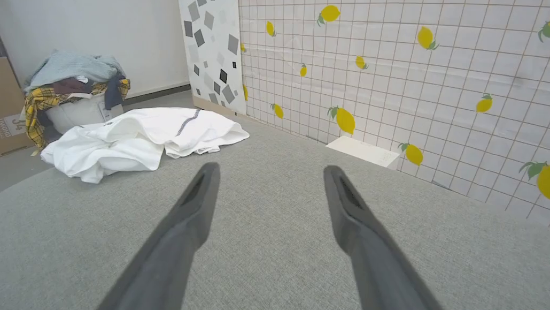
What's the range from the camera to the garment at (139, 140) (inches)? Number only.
16.7
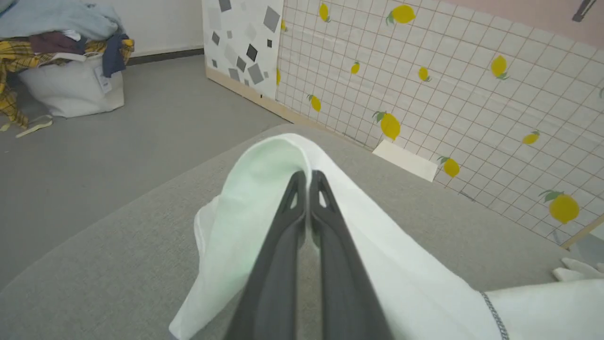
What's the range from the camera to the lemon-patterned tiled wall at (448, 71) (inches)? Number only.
27.8
